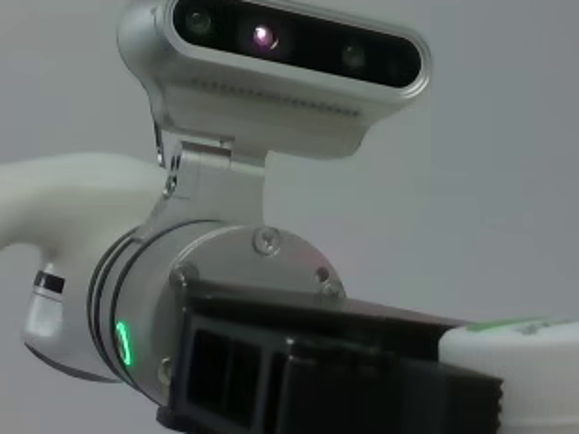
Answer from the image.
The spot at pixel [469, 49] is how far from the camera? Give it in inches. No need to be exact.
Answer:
Approximately 31 inches
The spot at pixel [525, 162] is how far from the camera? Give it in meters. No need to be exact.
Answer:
Approximately 0.80 meters
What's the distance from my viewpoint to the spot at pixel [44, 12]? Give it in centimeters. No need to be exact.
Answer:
Approximately 73 centimeters
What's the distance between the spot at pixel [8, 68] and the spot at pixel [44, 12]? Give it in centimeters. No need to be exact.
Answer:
Approximately 4 centimeters
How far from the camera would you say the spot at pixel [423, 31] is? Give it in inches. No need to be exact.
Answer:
Approximately 31 inches
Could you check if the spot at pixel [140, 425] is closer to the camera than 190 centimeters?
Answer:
Yes
